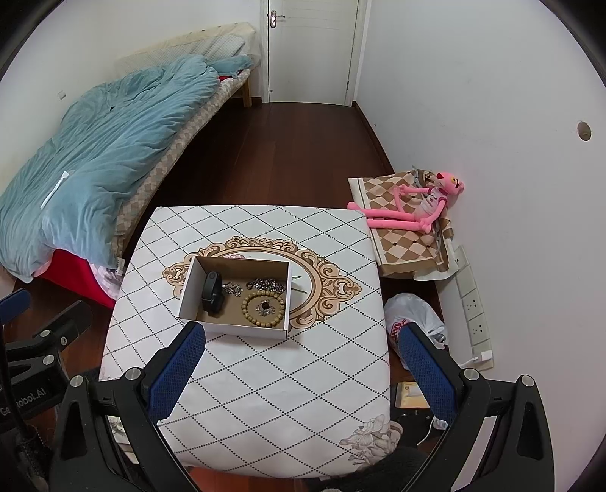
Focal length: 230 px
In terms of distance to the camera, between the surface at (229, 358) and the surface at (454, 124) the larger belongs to the surface at (454, 124).
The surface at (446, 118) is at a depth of 67.7 centimeters.
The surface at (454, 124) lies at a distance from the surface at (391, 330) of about 80.7 centimeters.
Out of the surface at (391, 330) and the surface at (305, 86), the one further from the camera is the surface at (305, 86).
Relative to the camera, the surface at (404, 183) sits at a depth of 91.9 centimeters.
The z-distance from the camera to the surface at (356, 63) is 161.7 centimeters.
